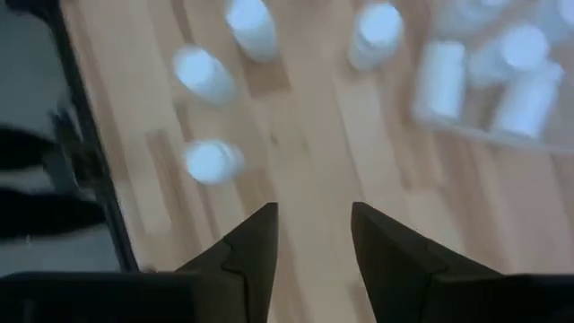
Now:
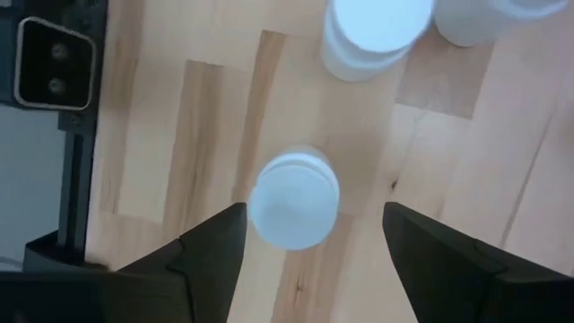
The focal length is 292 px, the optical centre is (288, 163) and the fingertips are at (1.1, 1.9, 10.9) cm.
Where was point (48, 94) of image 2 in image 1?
[85, 175]
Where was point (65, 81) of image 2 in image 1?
[90, 168]
